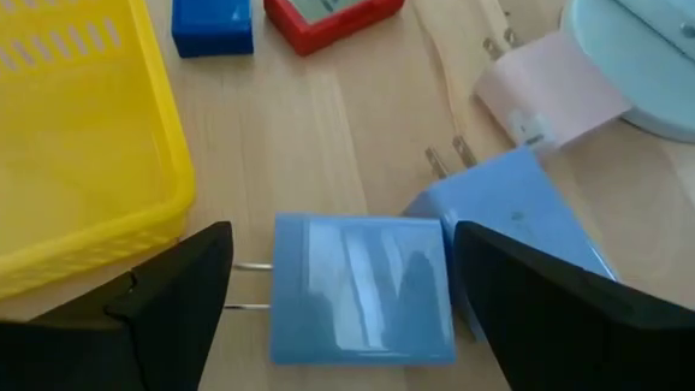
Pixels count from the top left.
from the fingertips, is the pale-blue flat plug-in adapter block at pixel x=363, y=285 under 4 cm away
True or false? True
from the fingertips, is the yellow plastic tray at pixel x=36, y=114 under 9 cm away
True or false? False
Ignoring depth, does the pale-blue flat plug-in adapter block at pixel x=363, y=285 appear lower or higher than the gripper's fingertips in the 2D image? Lower
